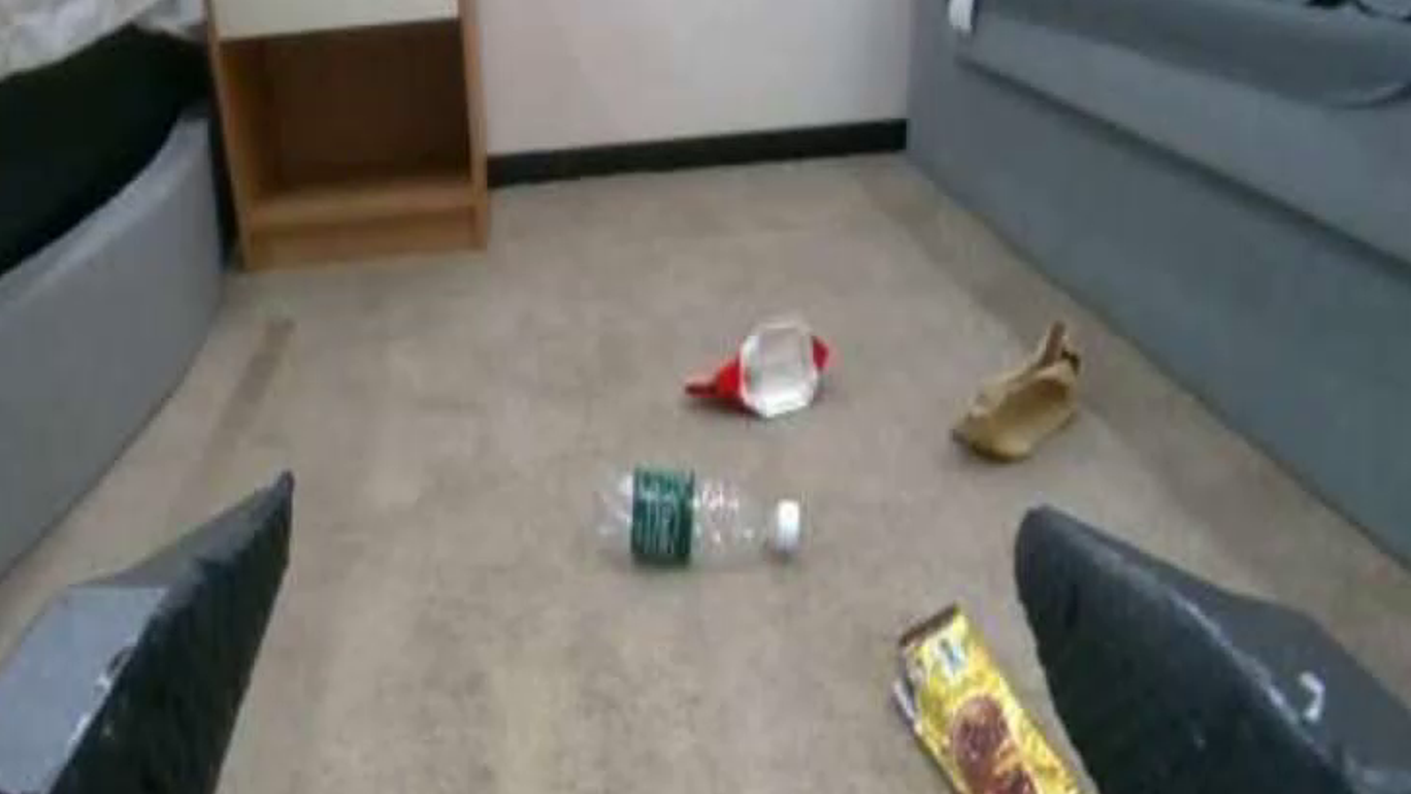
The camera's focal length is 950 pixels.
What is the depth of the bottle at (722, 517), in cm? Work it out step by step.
True size ≈ 19.2 cm
Opposite edges: (600, 517), (802, 517)
Apparent size = 802 - 600 = 202 px
Distance = focal length · true size / apparent size = 950 · 19.2 / 202 = 90.3 cm
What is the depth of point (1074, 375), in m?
0.997
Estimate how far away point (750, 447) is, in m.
1.017
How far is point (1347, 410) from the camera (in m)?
0.815
